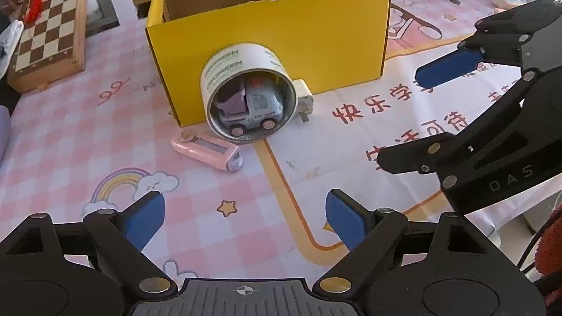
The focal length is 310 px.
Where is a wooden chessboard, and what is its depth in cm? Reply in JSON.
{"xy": [52, 26], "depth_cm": 45.1}
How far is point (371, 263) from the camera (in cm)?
6.6
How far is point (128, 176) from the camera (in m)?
0.283
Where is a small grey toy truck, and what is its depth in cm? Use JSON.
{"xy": [249, 110], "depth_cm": 27.1}
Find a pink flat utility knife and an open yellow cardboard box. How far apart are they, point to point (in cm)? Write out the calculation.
Pink flat utility knife: pixel (206, 152), depth ≈ 27.3 cm
Open yellow cardboard box: pixel (269, 42), depth ≈ 27.9 cm
Gap in the image plane ≈ 11.5 cm
Depth gap = 27.9 - 27.3 = 0.6 cm
Straight-line distance = √(gap in the image plane² + depth gap²) = √(11.5² + 0.6²) = 11.5 cm
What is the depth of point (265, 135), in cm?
29.0
